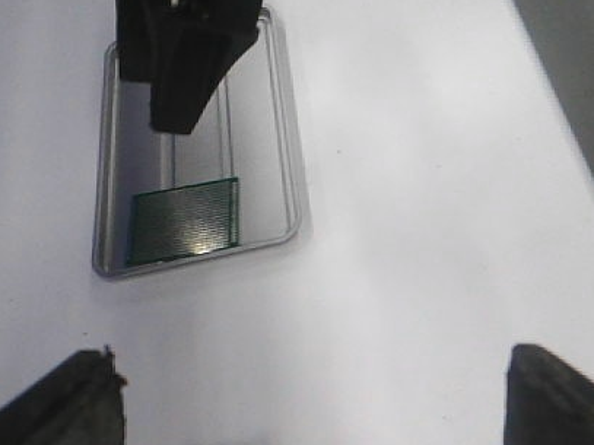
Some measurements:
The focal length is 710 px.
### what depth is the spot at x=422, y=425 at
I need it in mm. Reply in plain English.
It's roughly 382 millimeters from the lens.

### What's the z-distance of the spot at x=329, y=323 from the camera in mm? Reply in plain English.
I'd estimate 428 millimeters.

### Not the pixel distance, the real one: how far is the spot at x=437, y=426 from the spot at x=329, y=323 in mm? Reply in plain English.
That's roughly 88 millimeters.

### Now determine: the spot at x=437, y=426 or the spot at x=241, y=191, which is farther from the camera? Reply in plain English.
The spot at x=241, y=191, I'd say.

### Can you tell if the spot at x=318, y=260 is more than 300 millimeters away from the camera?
Yes.

